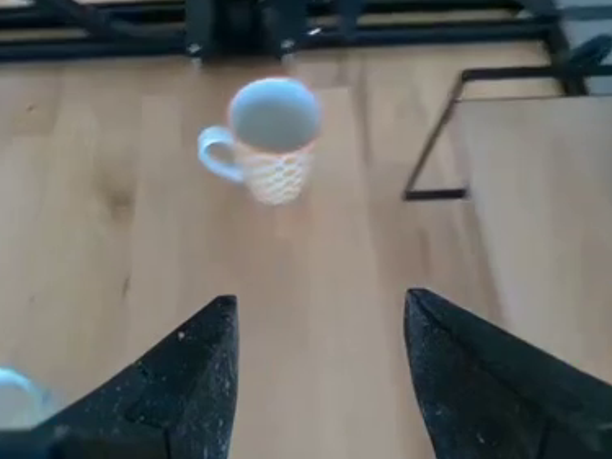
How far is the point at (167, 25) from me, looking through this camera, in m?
The camera is 0.629 meters from the point at (167, 25).
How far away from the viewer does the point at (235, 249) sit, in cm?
Estimated at 51.0 centimeters.
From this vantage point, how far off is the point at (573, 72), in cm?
The depth is 61.7 centimeters.
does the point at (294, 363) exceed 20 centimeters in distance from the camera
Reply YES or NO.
YES.
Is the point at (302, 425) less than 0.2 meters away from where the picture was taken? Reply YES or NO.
NO.
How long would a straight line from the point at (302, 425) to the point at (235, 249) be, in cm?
Around 17.4 centimeters.
